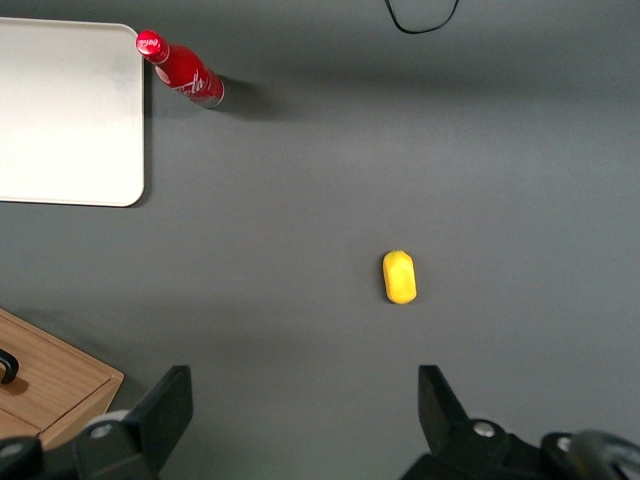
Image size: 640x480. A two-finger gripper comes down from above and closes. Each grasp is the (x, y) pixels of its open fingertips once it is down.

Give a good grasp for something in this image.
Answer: [[153, 78], [181, 43]]

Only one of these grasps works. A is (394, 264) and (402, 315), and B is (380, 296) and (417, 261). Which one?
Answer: B

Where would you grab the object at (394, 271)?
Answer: [[376, 278], [417, 272]]

